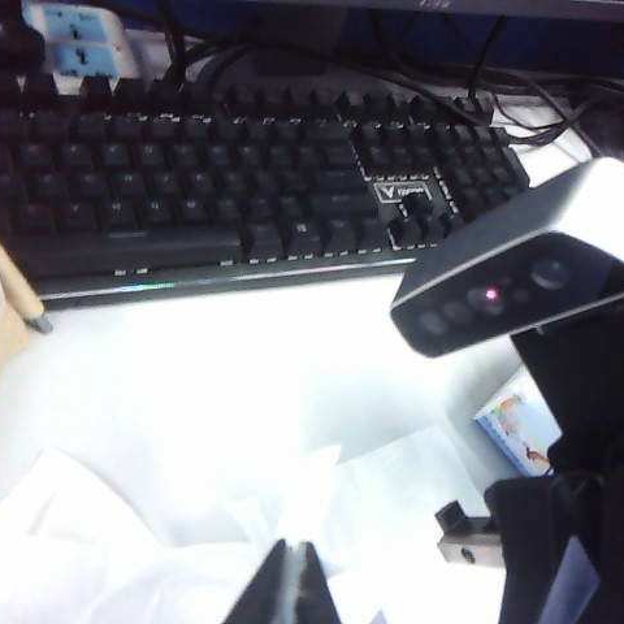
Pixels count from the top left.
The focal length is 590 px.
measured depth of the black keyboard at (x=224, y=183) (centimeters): 33.7
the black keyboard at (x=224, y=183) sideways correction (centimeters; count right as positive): -6.6
